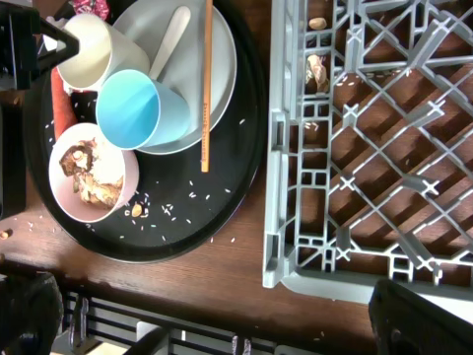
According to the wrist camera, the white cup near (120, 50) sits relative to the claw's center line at five centimetres up.
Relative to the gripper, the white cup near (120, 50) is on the left.
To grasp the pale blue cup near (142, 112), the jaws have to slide left.
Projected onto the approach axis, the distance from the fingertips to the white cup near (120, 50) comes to twenty-nine centimetres.
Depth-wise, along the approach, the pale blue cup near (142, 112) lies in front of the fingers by twenty-eight centimetres.
